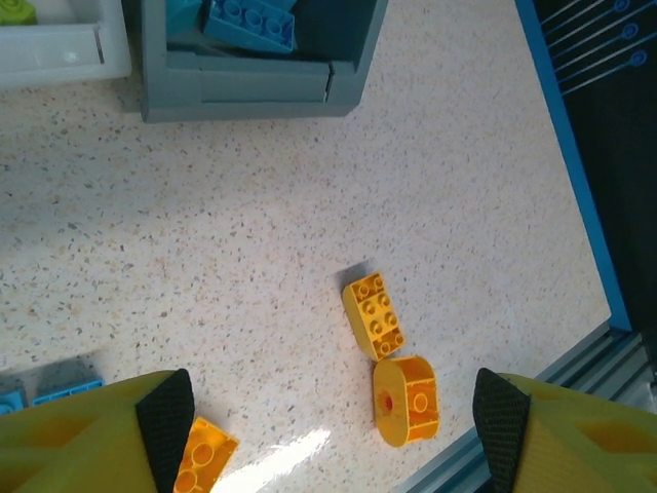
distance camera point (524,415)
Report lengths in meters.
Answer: 0.071 meters.
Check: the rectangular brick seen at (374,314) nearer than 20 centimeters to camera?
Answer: No.
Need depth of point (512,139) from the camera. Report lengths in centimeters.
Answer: 48.6 centimeters.
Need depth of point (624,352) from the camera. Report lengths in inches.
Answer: 21.2 inches.
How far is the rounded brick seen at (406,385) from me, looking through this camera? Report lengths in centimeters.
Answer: 28.6 centimeters.
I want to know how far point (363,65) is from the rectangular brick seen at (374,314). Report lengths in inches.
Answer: 7.2 inches.
